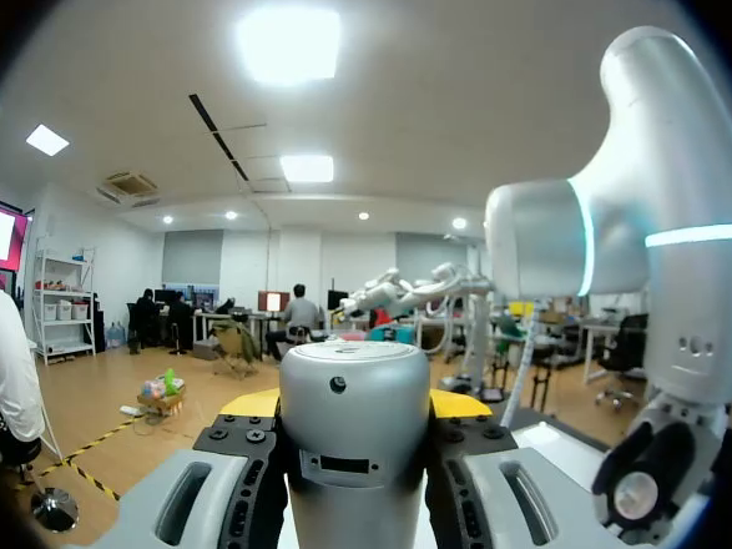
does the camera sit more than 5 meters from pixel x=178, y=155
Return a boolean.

false

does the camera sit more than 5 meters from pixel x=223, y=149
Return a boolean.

false

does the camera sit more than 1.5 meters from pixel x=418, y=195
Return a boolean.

true

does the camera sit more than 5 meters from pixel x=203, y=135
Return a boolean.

false

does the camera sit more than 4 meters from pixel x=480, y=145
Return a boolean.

false

